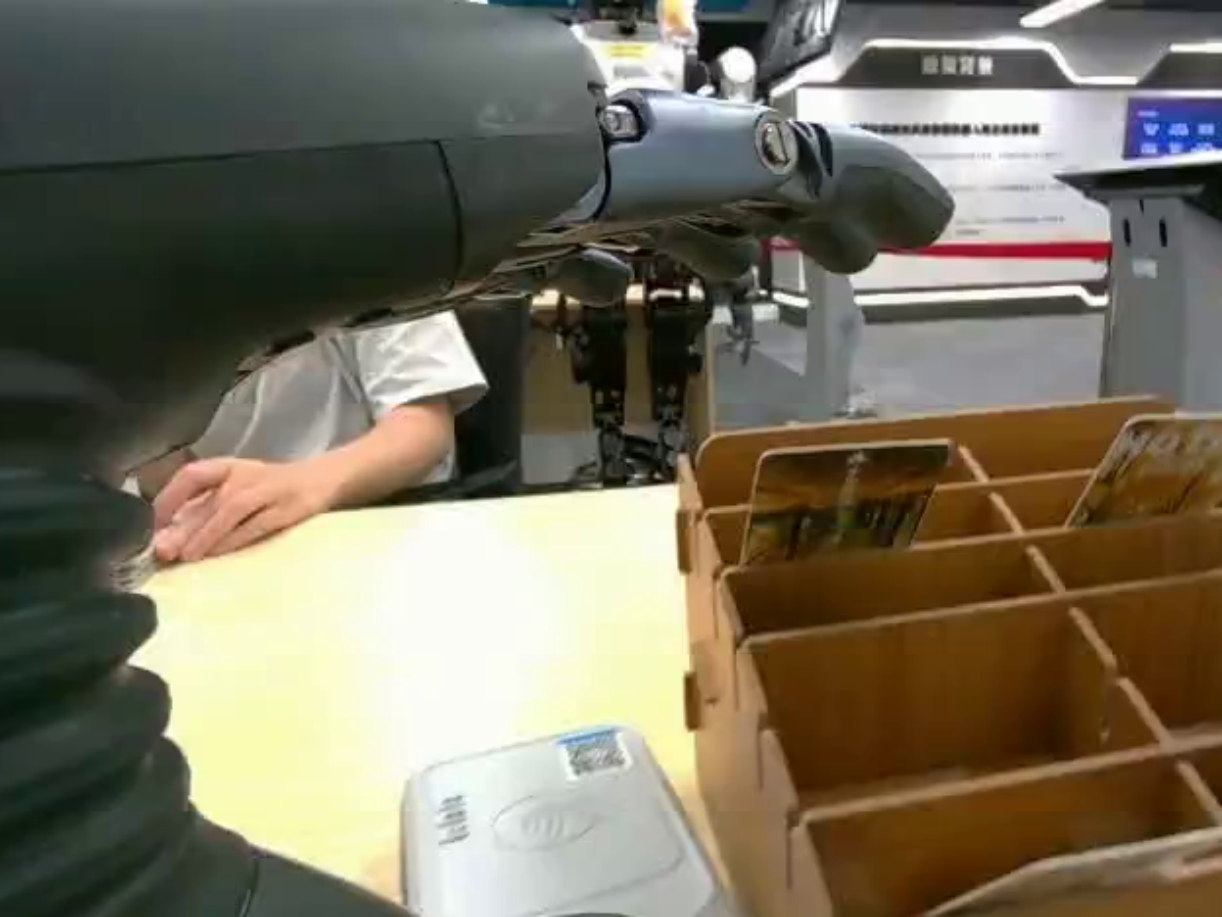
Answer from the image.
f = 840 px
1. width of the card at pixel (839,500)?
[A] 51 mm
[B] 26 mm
A
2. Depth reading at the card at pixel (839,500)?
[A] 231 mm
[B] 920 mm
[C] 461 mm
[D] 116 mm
A
